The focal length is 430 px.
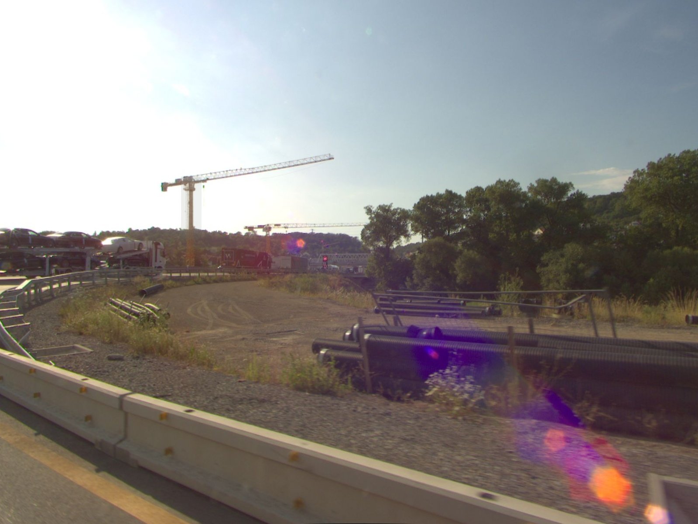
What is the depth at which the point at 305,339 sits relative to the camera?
13.4 metres

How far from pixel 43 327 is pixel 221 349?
5119mm

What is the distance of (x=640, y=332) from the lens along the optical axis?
13.0 metres

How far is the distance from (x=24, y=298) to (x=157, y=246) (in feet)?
113

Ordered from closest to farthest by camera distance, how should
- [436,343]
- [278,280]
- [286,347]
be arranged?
[436,343] → [286,347] → [278,280]

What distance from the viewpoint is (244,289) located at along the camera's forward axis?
3639 cm

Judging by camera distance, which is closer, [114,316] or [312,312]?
[114,316]

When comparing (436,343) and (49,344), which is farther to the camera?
(49,344)

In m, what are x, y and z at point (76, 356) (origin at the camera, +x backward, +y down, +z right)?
(-8.14, 1.70, -5.15)

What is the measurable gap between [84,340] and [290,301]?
18090mm

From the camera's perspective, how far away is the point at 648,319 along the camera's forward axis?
15.2 metres

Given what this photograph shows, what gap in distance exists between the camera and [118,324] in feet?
40.2

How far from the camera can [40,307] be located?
16466 mm

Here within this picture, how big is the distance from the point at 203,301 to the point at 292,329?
12.3 meters

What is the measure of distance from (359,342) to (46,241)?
123 ft

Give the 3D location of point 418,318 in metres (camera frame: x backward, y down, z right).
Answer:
(-19.41, 2.47, 3.13)

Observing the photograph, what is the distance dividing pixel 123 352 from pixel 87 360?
129 cm

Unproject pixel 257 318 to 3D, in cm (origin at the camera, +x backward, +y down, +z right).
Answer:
(-2049, 257, -438)

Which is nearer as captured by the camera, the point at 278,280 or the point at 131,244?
the point at 131,244

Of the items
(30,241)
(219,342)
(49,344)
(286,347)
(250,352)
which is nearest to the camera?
(49,344)

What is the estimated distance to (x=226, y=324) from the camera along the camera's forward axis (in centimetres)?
1818

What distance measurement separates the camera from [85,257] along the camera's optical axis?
39.2 meters

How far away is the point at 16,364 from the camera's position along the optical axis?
5332 millimetres
